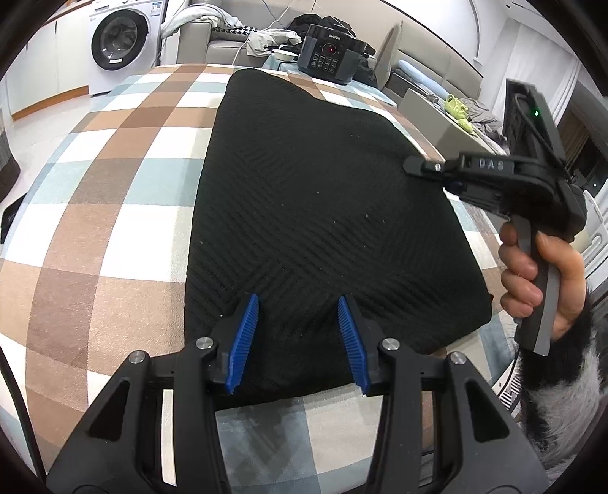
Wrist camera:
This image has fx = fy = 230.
- what is distance between the black pressure cooker seen at (328, 53) and point (486, 274)
(Unit: millimeters) Tell me briefly.
- Around 979 mm, point to point.
- The black pressure cooker seen at (328, 53) or point (299, 200), which one's closer? Answer in a sentence.
- Point (299, 200) is nearer the lens.
- what is distance of point (439, 227) to the camera
(Unit: millimeters) Tell me briefly.
- Roughly 198 mm.
- Say whether the black knitted garment seen at (315, 212) is located less than 400 mm from the camera that shot this. Return a boolean.
- true
